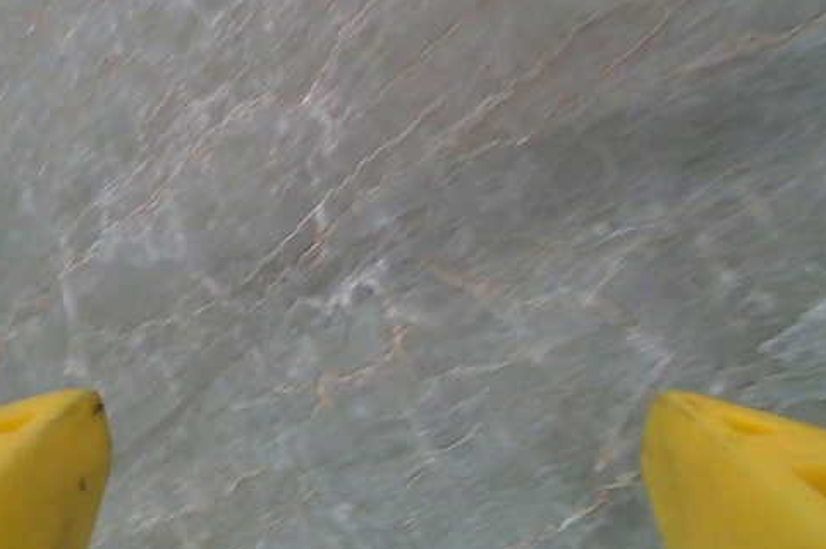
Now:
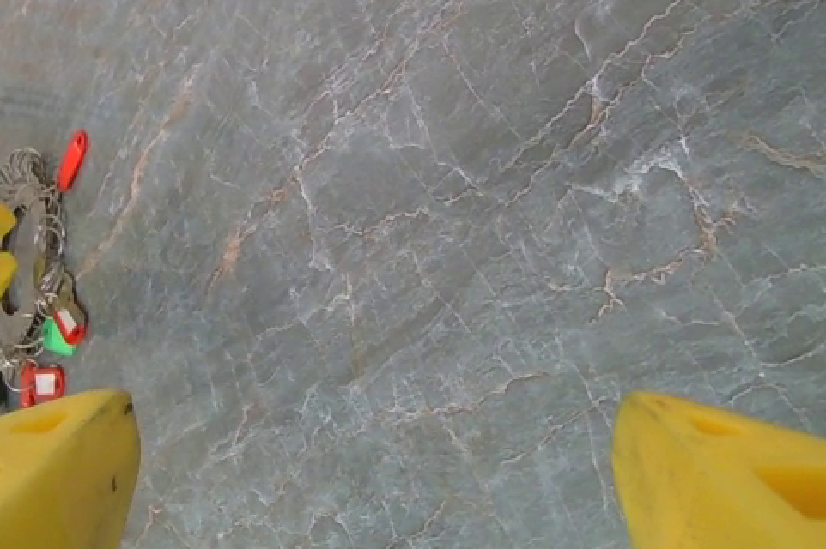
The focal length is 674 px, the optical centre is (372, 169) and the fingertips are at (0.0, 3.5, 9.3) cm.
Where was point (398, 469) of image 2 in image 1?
out of view
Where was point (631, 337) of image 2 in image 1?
[336, 433]
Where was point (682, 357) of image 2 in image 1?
[374, 449]
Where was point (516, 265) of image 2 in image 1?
[250, 369]
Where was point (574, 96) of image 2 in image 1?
[303, 220]
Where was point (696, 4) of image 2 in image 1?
[394, 151]
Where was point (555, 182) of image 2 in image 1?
[284, 295]
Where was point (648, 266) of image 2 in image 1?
[351, 369]
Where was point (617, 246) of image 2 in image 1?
[329, 351]
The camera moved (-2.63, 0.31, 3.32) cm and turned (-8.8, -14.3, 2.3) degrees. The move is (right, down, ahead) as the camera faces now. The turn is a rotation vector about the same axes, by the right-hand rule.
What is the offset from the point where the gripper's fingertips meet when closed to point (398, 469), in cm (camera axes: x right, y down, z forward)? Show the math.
In image 1: out of view, so can't triangulate
Estimated depth ≈ 23.9 cm
Right of the camera = (x - centre x) * depth / focal length = (398 - 372) * 23.9 / 674 = 0.9 cm
Down from the camera = (y - centre y) * depth / focal length = (469 - 169) * 23.9 / 674 = 10.6 cm
Offset = (right, down, depth) - fingertips = (0.9, 10.6, 23.9) - (0.0, 3.5, 9.3) = (0.9, 7.1, 14.6) cm
Would closing now pinch that exact spot? no
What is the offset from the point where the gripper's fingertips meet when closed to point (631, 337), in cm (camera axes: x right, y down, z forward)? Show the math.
In image 1: (336, 433)
Lens distortion: small
With the camera's turn undone = (336, 433) rotated by (8.8, 14.3, -2.3) degrees = (512, 321)
Parallax in x = 512 - 631 = -119 px
Pixels from centre = 512 - 372 = 140 px
Depth = (focal length * move right - pixels from centre * move ahead) / parallax = (674 * (-2.63) - 140 * 3.32) / (-119) = (-1772.62 - 464.8) / (-119) = -2237.42 / (-119) = 18.8 cm
Right of the camera = (x - centre x) * depth / focal length = (631 - 372) * 18.8 / 674 = 7.2 cm
Down from the camera = (y - centre y) * depth / focal length = (337 - 169) * 18.8 / 674 = 4.7 cm
Offset = (right, down, depth) - fingertips = (7.2, 4.7, 18.8) - (0.0, 3.5, 9.3) = (7.2, 1.2, 9.5) cm
Would closing now pinch that exact spot? no
